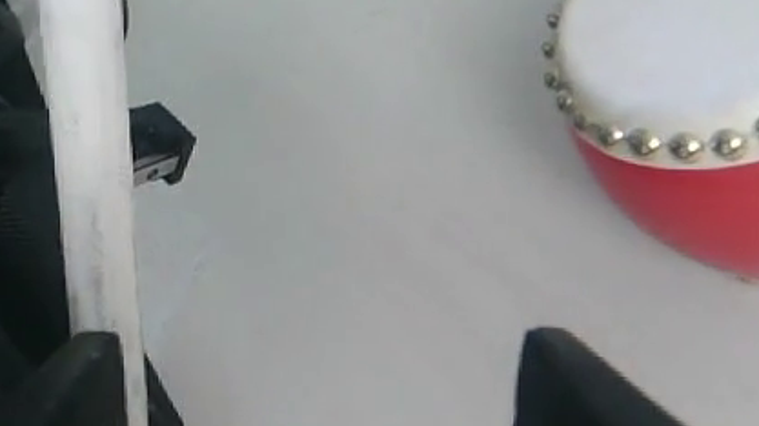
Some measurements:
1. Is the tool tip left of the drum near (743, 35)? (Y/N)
Y
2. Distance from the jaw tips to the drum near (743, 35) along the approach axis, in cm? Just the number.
13.9
